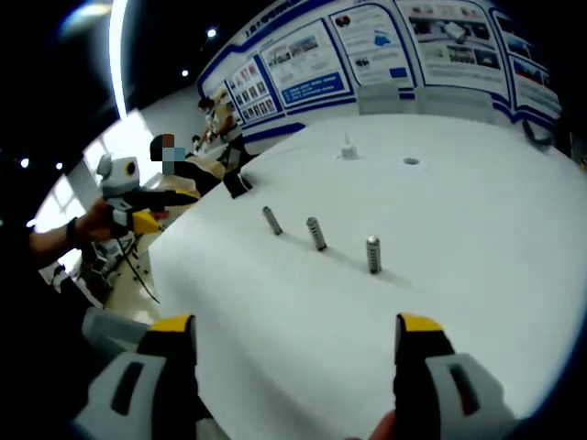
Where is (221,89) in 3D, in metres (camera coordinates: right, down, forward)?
(-1.484, -2.721, 2.875)

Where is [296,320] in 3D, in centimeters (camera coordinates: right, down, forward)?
(0.0, 11.2, 21.3)

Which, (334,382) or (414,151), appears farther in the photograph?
(414,151)

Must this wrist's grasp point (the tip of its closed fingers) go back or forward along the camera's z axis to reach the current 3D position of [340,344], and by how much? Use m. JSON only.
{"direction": "forward", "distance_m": 0.046}

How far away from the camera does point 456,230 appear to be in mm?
210

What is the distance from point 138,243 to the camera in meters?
3.081

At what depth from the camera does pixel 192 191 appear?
2.960 ft

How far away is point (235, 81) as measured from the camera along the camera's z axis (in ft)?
8.363

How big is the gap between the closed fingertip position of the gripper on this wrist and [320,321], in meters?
0.092

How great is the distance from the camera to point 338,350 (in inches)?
6.57

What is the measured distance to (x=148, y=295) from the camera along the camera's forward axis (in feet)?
5.369

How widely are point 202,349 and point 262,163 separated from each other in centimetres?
68.5

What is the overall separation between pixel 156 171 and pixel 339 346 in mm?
4518

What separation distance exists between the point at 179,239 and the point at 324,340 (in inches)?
20.38

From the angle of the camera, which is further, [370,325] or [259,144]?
[259,144]

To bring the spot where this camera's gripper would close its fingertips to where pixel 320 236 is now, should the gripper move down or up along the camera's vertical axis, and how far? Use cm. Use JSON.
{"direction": "up", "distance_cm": 4.8}

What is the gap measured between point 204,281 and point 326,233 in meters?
0.240

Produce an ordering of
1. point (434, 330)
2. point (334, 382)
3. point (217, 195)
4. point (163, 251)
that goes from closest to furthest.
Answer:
1. point (434, 330)
2. point (334, 382)
3. point (163, 251)
4. point (217, 195)

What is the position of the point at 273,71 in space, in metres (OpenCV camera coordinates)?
(-0.326, -2.218, 2.061)

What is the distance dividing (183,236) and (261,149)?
3.457m

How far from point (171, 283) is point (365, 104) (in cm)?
203.1

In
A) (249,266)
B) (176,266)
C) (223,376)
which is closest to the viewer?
(223,376)

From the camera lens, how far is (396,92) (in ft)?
4.209

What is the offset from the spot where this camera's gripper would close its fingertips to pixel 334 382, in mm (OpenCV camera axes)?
(33, 91, 15)

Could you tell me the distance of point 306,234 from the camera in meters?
0.325

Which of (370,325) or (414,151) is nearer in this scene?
(370,325)

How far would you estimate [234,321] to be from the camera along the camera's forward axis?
9.37 inches
